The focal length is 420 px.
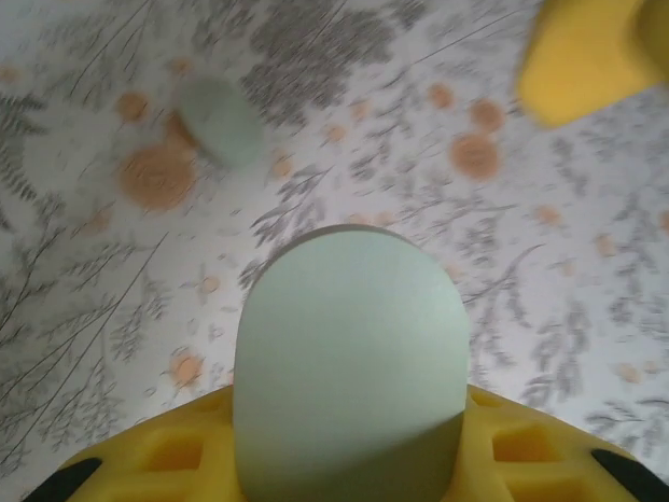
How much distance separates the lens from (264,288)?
0.069m

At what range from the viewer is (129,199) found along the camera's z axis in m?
0.256

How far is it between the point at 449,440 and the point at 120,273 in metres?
0.222

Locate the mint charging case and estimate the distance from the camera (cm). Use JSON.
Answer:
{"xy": [349, 361], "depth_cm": 7.0}

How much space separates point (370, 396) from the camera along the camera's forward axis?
2.77 inches

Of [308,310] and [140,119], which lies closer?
[308,310]

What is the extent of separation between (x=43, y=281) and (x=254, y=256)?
117 millimetres

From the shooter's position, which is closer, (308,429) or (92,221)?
(308,429)

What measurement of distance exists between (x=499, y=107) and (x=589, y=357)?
0.195 metres

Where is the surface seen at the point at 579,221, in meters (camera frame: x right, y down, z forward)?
(0.179, -0.022, 0.305)

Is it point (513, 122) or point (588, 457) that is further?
point (513, 122)

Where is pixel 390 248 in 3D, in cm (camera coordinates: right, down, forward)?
(0.9, 0.0, 7.1)

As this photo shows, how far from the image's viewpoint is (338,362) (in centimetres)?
7.0

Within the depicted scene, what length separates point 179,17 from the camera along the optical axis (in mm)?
307

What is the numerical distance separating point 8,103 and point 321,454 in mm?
309

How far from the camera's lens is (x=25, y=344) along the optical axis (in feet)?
0.726

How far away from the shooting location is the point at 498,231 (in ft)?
0.954

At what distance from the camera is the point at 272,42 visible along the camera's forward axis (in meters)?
0.314
